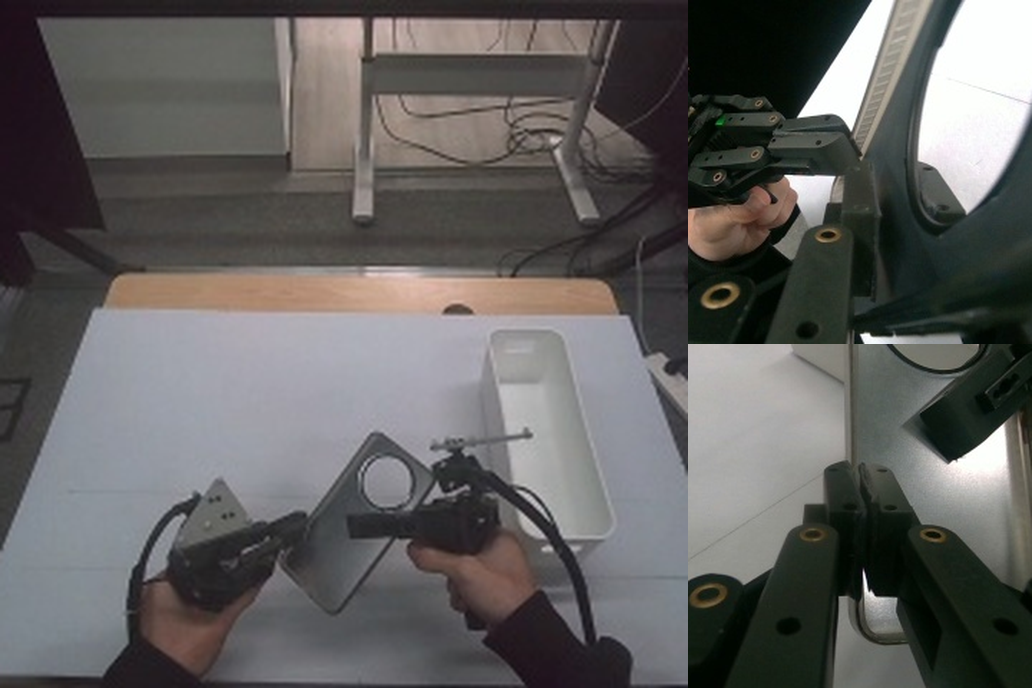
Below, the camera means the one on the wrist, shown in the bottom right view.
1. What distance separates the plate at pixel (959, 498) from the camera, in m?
Its depth is about 0.144 m.
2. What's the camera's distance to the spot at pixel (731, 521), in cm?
It's roughly 20.8 cm from the lens.
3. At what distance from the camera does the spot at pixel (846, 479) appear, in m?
0.106 m.
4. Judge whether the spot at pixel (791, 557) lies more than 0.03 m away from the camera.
Yes.
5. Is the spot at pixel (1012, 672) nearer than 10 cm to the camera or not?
Yes.
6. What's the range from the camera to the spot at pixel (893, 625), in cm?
11.0 cm, roughly.
